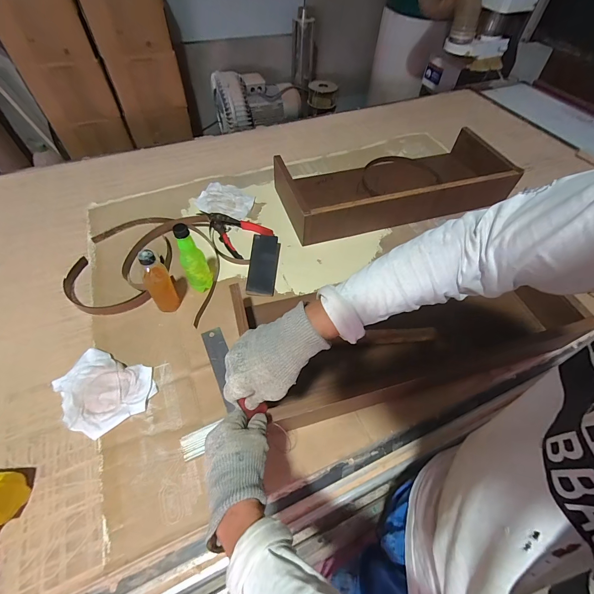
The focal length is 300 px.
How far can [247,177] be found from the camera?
1.068 m

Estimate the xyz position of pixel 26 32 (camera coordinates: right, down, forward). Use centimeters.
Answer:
(-111.0, -108.4, 124.8)

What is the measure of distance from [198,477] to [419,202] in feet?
2.815

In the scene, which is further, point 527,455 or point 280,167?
point 280,167

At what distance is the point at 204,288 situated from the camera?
75.5cm

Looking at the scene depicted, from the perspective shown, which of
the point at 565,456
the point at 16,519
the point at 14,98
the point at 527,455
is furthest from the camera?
the point at 14,98

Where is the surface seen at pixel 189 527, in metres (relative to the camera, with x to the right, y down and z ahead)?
(-0.175, 0.374, 0.494)

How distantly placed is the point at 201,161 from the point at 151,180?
0.610 ft

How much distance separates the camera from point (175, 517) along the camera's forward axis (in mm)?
501

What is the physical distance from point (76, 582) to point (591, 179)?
2.647ft

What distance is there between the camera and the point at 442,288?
1.154 ft

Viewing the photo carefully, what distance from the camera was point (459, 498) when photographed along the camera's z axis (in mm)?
307

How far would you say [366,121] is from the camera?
1262mm

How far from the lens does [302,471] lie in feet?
1.823

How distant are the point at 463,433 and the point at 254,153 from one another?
108.8 cm

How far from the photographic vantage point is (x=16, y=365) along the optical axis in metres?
0.643

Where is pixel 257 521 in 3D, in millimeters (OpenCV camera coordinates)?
(-39, 220, 298)

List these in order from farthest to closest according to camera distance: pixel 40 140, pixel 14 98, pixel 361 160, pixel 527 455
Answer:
pixel 40 140 > pixel 14 98 > pixel 361 160 > pixel 527 455

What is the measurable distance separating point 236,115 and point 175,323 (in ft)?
4.727

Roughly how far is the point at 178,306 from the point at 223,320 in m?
0.113

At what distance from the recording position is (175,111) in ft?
5.598
